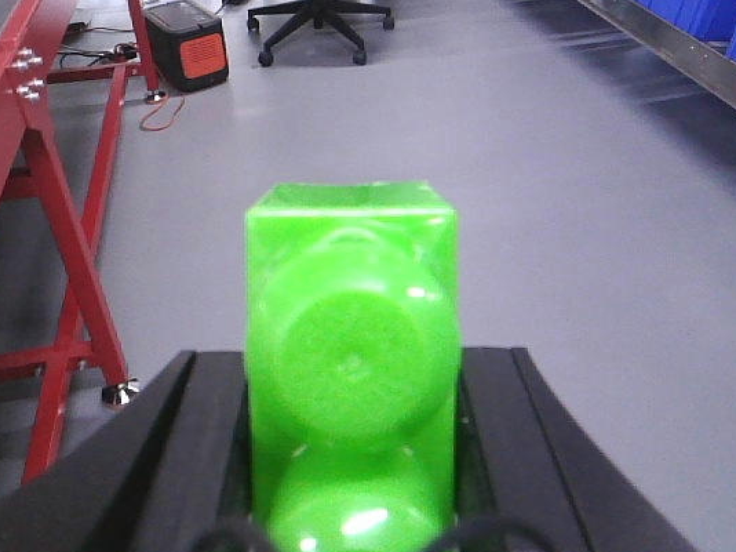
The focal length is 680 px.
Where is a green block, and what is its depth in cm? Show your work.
Position in the image: (350, 300)
Edges: (246, 371), (459, 371)
Size in pixels = 459 - 246 = 213 px
True size ≈ 3.0 cm
Depth = focal length * true size / size in pixels = 680 * 3.0 / 213 = 9.6 cm
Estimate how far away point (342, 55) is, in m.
2.725
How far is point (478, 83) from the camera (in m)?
2.503
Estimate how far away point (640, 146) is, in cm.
213.8
